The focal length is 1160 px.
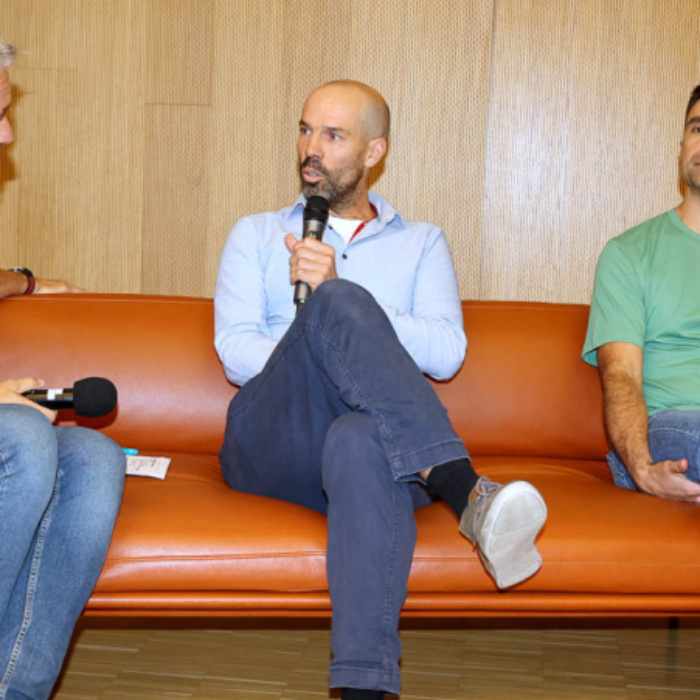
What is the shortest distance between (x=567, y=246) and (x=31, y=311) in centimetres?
175

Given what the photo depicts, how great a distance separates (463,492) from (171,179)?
2058mm

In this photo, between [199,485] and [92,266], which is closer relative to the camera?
[199,485]

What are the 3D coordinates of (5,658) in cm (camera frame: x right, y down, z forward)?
(-57, 51, 190)

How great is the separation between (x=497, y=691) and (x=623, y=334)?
0.85 meters

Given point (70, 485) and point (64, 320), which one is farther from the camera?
point (64, 320)

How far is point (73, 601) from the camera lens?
1.99 metres

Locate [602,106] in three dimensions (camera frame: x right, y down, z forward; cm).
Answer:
(79, -76, 370)

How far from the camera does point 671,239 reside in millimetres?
2775

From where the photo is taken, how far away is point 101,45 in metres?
3.73

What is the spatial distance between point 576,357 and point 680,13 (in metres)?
1.37

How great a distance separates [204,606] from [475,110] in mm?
2093

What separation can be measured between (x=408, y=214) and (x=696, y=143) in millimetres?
1148

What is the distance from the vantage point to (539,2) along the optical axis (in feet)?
12.1

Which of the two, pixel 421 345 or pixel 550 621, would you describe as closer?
pixel 421 345

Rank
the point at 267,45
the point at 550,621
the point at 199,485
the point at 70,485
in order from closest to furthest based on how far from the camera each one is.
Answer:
1. the point at 70,485
2. the point at 199,485
3. the point at 550,621
4. the point at 267,45

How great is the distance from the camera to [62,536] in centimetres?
201

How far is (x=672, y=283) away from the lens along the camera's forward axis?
271 cm

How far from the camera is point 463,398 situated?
9.38 ft

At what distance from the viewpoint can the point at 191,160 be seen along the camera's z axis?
3760 mm

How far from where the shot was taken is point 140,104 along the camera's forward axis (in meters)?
3.74

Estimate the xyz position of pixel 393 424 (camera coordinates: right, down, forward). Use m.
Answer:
(0.08, 0.13, 2.08)

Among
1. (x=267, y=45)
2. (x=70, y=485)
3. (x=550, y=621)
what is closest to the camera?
(x=70, y=485)
